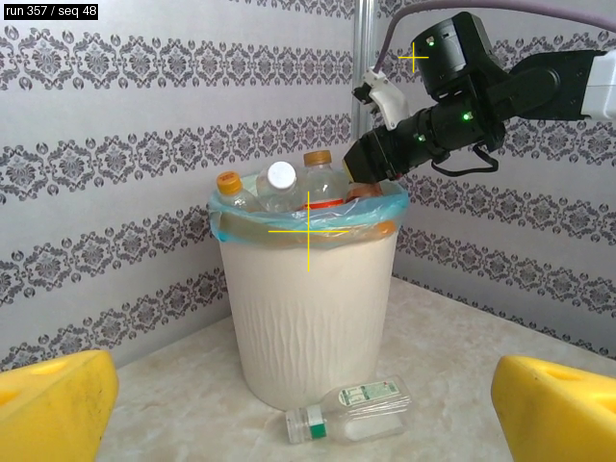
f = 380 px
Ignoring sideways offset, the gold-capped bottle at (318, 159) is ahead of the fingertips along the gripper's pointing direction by 43.5 cm.
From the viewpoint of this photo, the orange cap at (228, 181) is 47.8 cm away.
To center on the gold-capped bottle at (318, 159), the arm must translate right.
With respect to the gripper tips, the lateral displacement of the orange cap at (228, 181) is 9.6 cm to the left.
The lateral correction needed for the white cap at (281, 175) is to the left.
